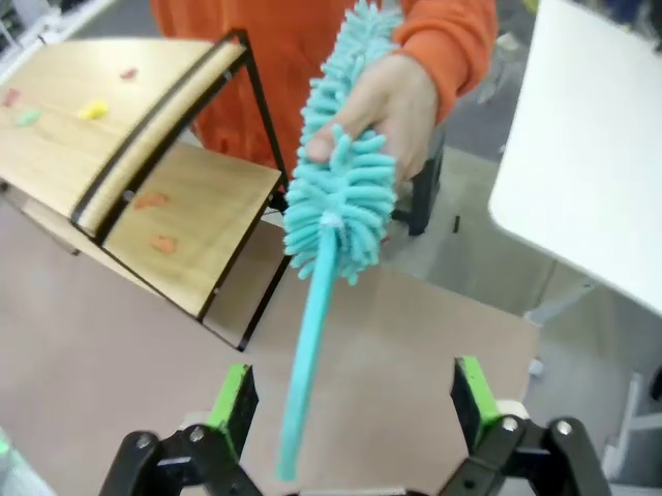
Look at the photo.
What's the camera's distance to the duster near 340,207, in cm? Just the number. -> 21.8
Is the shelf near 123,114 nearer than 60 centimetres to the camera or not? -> yes
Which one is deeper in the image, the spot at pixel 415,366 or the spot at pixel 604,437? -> spot at pixel 604,437
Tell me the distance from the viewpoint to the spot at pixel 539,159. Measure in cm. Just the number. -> 63.1
